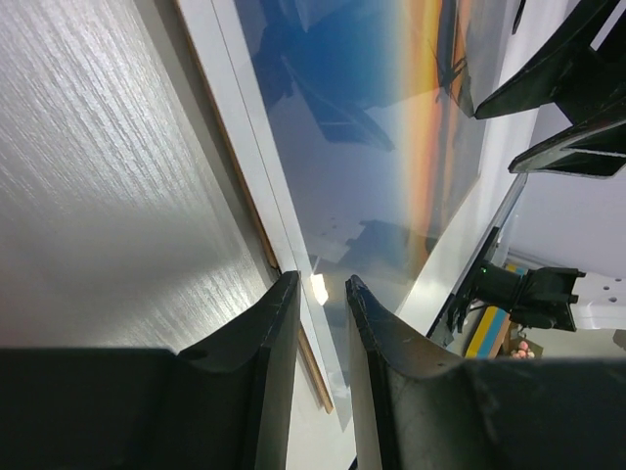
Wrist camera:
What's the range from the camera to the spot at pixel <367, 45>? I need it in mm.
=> 160
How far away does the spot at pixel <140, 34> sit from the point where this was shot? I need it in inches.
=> 3.5
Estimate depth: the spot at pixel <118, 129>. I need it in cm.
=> 9.1
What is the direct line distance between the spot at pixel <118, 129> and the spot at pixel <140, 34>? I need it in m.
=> 0.022
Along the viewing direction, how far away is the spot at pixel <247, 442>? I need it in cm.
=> 6.2
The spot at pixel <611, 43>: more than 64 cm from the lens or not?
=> No
